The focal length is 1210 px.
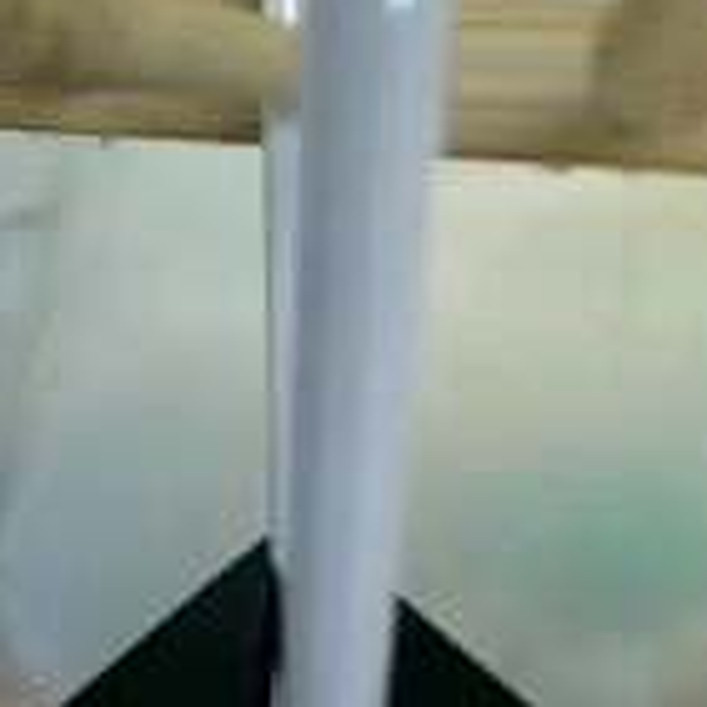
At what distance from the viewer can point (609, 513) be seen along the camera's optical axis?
17.8 cm

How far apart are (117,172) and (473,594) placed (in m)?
0.086

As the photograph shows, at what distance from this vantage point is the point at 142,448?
0.638ft

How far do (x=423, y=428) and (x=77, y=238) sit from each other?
6.3 centimetres

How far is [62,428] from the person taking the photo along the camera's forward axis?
0.198 metres

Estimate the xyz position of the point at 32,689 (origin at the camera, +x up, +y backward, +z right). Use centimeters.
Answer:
(-6.0, -20.9, -5.7)

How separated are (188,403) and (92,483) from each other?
0.077ft

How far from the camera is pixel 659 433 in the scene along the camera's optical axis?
0.570ft

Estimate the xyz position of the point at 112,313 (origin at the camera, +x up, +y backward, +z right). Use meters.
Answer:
(0.007, -0.192, -0.039)

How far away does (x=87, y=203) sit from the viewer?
190mm

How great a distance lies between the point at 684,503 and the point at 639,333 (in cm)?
2.6

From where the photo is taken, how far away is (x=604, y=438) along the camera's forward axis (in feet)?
0.577

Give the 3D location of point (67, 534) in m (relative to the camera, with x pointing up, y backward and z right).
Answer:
(-0.031, -0.202, -0.049)

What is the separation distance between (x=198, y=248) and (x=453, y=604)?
0.223 feet

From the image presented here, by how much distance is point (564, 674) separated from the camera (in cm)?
18.4

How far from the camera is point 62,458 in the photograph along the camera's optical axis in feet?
0.653

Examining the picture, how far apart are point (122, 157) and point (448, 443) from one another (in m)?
0.067

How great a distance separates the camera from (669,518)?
176 mm
